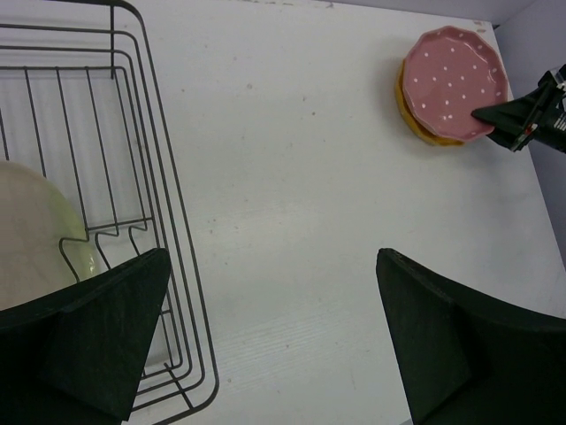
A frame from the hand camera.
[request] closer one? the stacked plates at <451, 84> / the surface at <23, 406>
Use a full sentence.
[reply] Of the two, the stacked plates at <451, 84> and the surface at <23, 406>, the one nearest the camera is the surface at <23, 406>.
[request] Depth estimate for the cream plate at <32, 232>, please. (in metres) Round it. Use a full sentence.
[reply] Measured from the camera, the cream plate at <32, 232> is 0.36 m away.
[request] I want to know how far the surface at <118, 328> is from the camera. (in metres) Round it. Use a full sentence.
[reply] The camera depth at the surface at <118, 328> is 0.10 m.
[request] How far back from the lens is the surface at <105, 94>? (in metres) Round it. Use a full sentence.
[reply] Judging by eye, the surface at <105, 94> is 0.42 m from the camera.
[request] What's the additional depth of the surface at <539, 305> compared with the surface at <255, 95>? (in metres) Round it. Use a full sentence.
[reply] From the viewpoint, the surface at <539, 305> is farther than the surface at <255, 95> by approximately 0.17 m.
